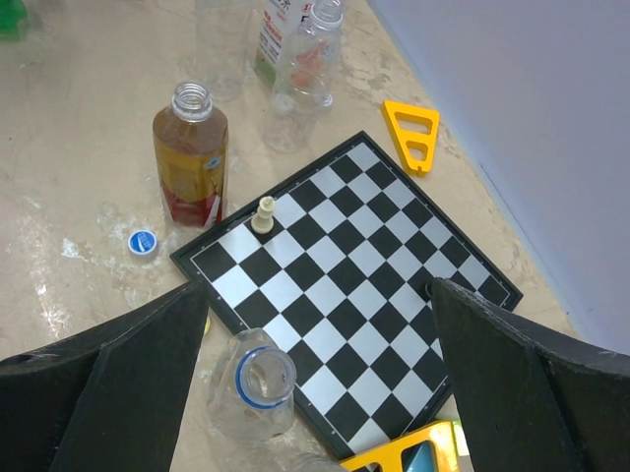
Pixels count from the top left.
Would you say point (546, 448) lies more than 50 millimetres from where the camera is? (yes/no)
Yes
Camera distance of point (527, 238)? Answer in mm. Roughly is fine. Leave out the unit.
586
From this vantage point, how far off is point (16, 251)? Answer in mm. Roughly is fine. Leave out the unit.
389
